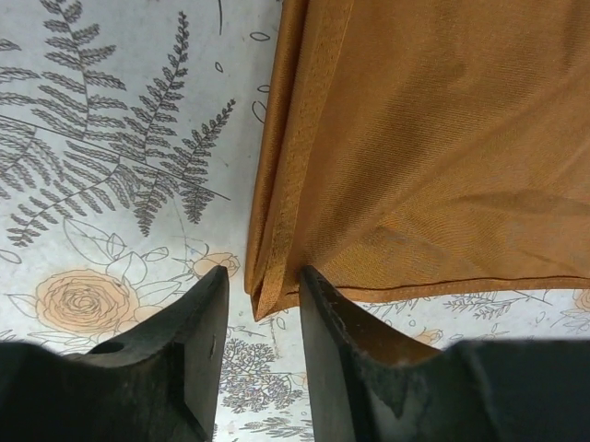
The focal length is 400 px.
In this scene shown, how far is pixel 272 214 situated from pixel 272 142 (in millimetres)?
25

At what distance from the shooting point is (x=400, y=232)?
17.3cm

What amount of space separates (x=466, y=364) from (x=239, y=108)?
0.11 metres

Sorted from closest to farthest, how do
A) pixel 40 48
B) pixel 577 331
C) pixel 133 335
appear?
pixel 133 335, pixel 40 48, pixel 577 331

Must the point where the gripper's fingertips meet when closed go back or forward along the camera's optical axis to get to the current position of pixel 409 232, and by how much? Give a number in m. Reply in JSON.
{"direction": "forward", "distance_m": 0.027}

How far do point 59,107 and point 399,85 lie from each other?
103 mm

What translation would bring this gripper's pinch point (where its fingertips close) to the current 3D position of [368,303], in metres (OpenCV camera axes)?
(0.048, 0.021, 0.054)

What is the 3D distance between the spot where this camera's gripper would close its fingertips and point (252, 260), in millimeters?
9

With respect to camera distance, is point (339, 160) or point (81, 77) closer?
point (81, 77)

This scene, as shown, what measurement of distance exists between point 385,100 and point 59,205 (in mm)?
114

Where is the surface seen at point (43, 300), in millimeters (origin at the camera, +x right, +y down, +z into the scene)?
(-102, 32, 154)

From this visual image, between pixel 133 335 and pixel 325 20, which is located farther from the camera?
pixel 325 20

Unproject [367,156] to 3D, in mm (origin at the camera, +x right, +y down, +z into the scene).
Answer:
(24, -22, 139)

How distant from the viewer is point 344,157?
13.7 centimetres

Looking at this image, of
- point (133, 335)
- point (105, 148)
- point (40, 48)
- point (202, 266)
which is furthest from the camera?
point (202, 266)

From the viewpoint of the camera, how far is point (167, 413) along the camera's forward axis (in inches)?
2.33

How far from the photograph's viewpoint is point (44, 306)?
0.16 metres

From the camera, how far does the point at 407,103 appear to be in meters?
0.13

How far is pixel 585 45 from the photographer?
13.4 centimetres

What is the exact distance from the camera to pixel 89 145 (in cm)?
12.1

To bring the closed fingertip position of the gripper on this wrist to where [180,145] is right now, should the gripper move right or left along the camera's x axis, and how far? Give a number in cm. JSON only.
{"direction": "left", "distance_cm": 2.6}

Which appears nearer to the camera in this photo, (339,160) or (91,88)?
(91,88)

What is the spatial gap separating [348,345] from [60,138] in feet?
0.34

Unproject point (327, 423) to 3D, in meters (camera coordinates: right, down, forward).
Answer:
(0.007, 0.043, 0.084)

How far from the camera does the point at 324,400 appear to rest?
0.287 feet

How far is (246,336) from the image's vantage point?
0.649 ft

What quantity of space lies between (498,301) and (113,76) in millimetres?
223
